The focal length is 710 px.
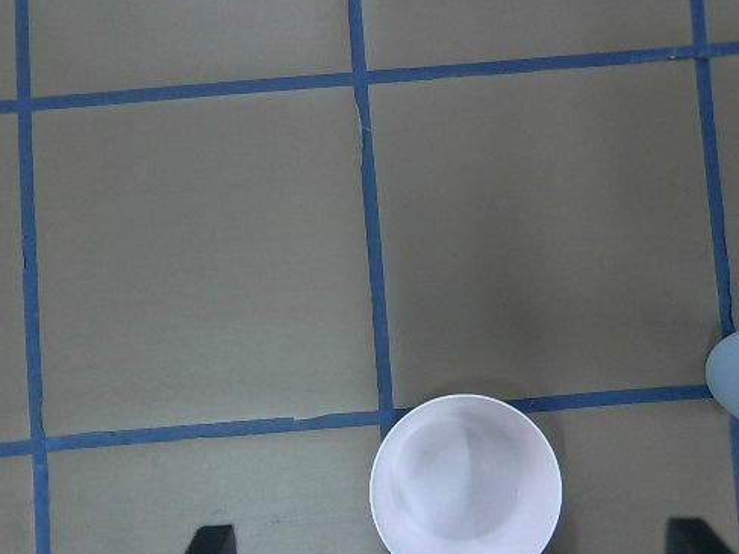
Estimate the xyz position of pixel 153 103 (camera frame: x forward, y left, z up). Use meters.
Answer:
(0.486, 0.146, 0.117)

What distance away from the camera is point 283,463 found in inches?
18.42

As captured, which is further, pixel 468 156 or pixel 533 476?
pixel 468 156

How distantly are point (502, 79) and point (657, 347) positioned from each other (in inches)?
8.21

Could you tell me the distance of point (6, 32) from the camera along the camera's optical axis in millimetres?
491

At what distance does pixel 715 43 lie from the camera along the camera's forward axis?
1.545 feet

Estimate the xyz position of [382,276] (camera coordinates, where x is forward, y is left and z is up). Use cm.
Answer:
(47.5, -0.9, 0.0)

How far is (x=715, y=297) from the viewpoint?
46.6cm

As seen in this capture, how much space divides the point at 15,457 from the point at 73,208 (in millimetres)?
169

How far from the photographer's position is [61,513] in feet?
1.548

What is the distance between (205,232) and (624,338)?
0.290 meters

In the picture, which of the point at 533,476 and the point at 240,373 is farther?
the point at 240,373

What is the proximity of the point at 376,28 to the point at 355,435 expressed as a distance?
0.274 m

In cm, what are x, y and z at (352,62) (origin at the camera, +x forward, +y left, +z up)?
(48.2, 1.2, 14.5)

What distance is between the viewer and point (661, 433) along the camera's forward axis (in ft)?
1.517

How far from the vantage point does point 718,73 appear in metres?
0.470

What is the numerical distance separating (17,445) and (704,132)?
1.655ft

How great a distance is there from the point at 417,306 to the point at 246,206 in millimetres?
133

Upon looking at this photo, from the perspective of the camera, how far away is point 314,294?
1.563ft

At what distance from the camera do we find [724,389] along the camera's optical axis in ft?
1.415
